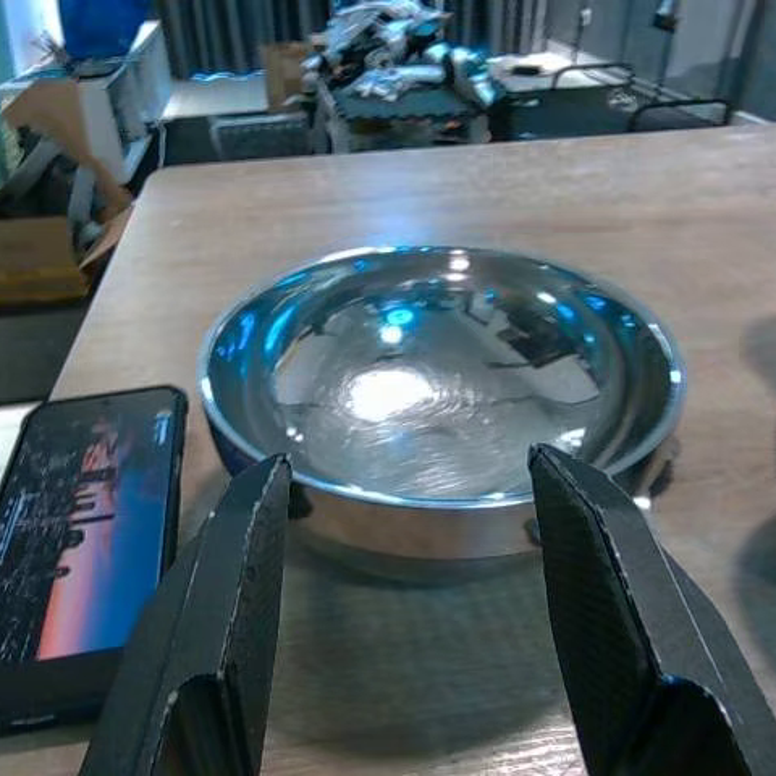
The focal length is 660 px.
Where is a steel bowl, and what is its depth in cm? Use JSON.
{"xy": [440, 379], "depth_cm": 29.7}
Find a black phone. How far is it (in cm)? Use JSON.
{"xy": [59, 544], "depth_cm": 25.6}
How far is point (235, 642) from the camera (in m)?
0.071
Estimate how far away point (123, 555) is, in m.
0.250
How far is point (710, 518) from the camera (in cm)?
26.6
